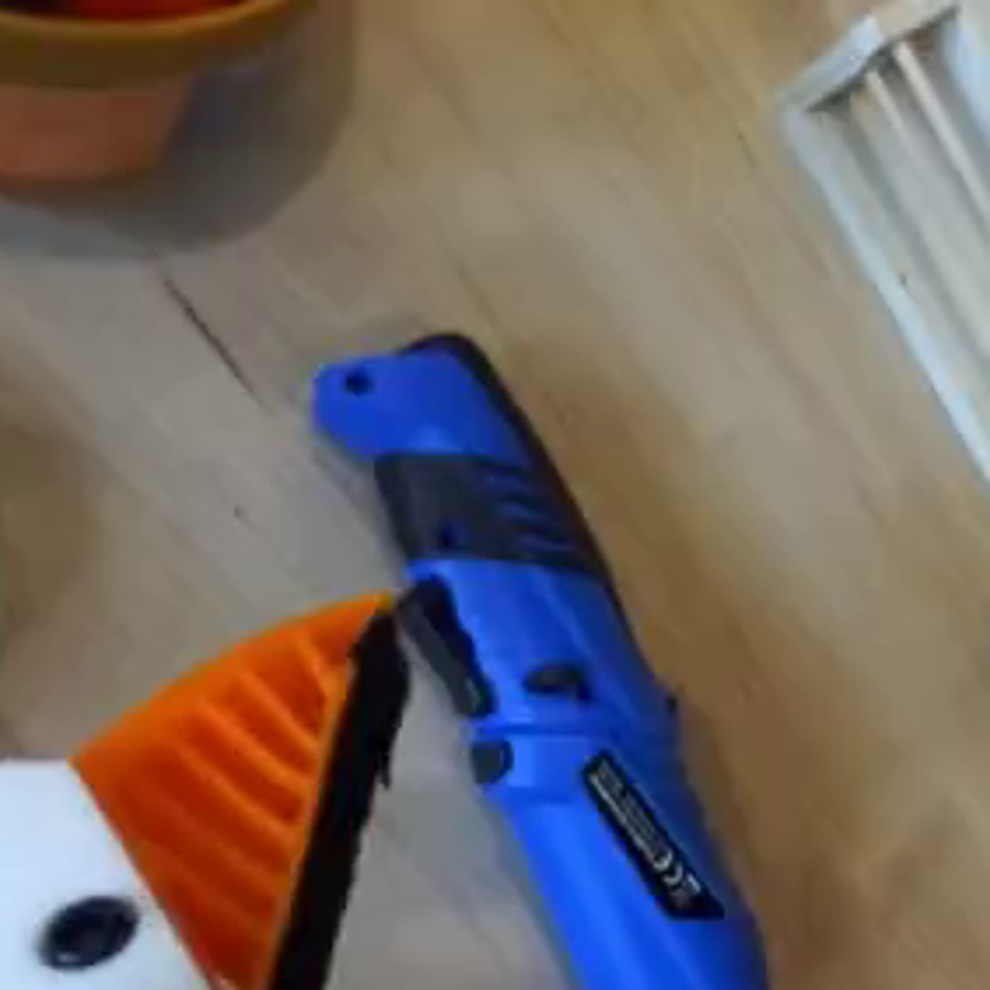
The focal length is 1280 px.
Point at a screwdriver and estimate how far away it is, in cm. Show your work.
Location: (550, 757)
Endpoints: (481, 785), (669, 693)
Size in the image = √((669 − 481)² + (785 − 693)²) = 209 px
True size ≈ 5.2 cm
Depth = focal length × true size / size in the image = 1280 × 5.2 / 209 = 31.8 cm
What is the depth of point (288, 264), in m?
0.323
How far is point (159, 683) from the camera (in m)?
0.297
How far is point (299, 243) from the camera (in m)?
0.325
